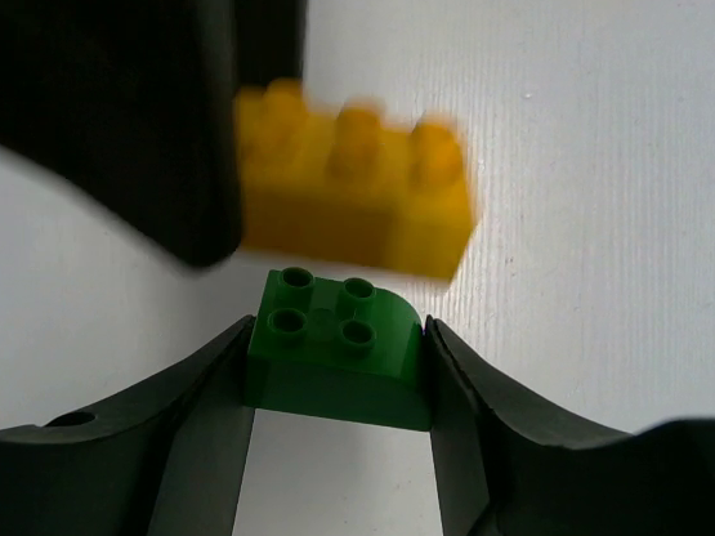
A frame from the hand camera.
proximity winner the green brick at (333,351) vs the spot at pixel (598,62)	The green brick at (333,351)
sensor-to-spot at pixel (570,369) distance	28.2 centimetres
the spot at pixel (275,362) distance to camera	11.7 centimetres
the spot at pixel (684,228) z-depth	27.9 centimetres
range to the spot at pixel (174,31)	6.6 centimetres
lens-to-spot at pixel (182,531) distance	8.7 centimetres
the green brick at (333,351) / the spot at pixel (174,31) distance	7.6 centimetres
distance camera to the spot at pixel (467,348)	11.9 centimetres
